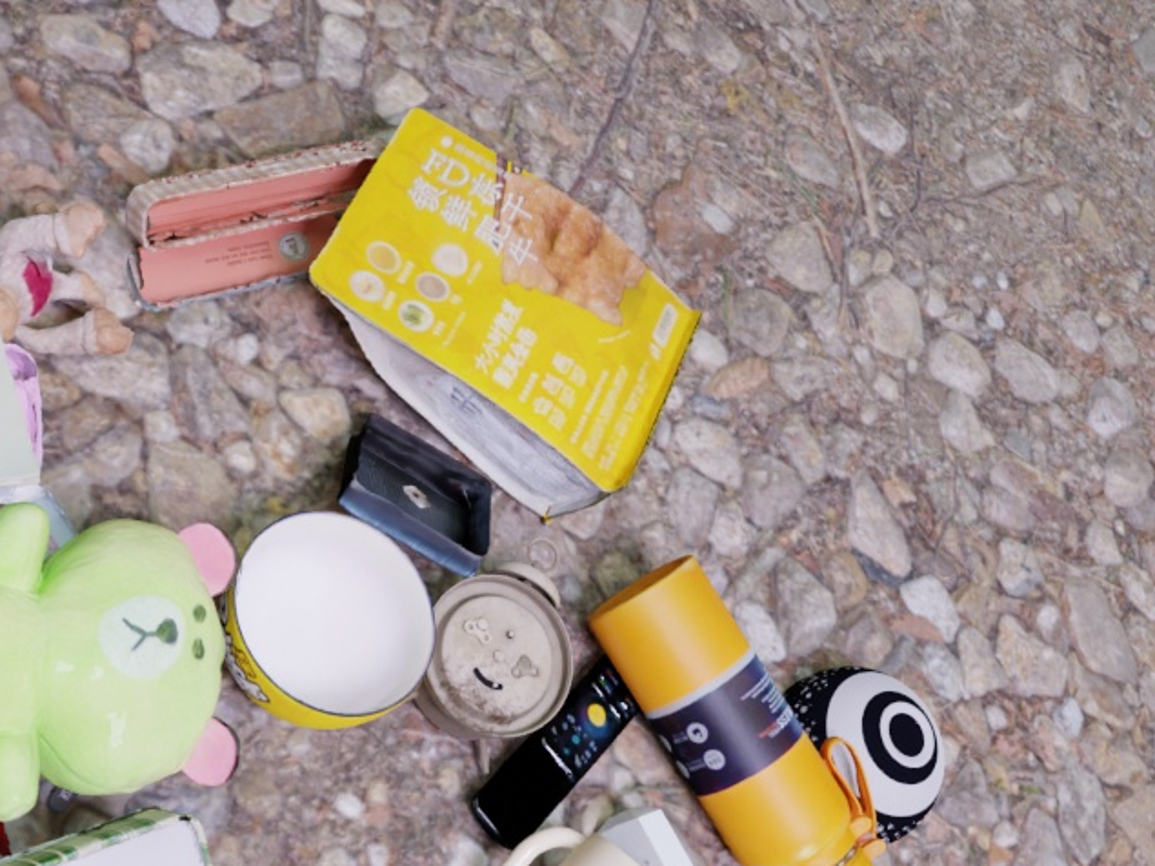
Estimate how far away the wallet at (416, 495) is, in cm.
95.9
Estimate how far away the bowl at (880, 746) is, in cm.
106.6
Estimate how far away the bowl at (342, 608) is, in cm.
90.1
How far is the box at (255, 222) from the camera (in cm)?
98.7
